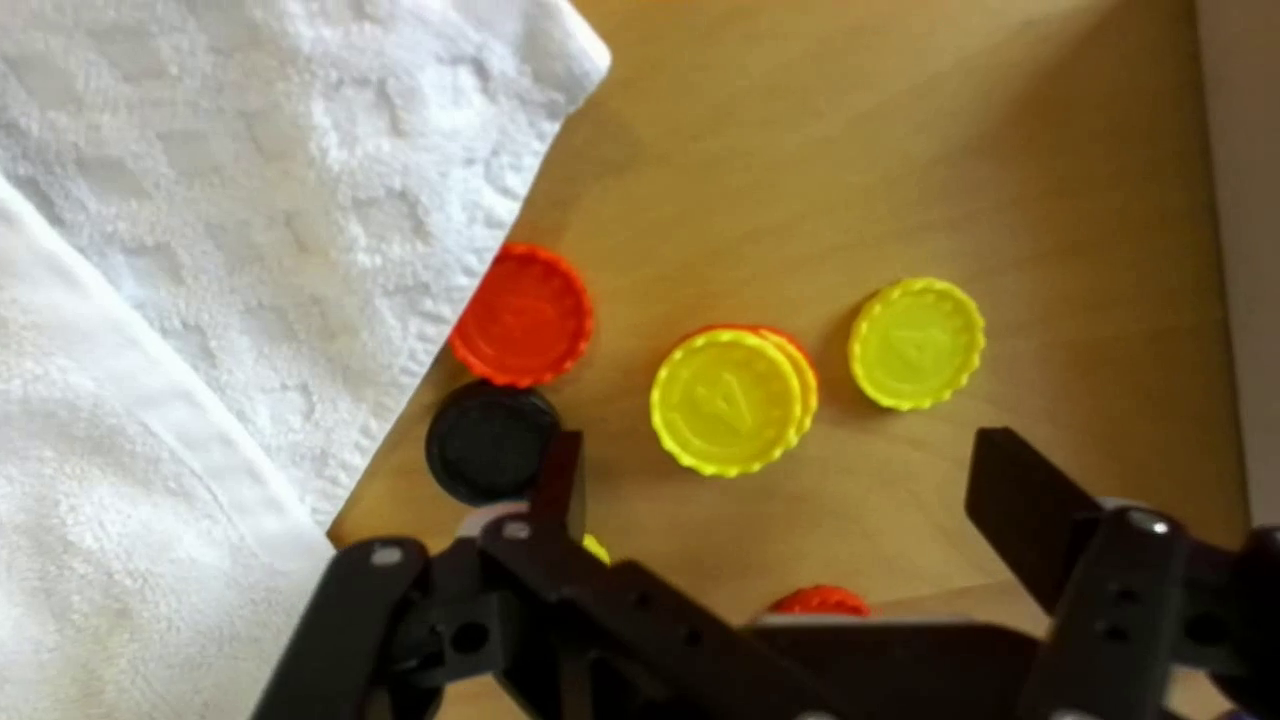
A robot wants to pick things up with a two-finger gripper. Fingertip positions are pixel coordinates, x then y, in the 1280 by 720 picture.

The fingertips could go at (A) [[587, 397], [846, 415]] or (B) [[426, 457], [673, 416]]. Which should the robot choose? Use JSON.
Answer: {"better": "A", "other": "finger_hits_object"}

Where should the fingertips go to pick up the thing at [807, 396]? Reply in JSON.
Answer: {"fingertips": [[611, 437], [838, 323]]}

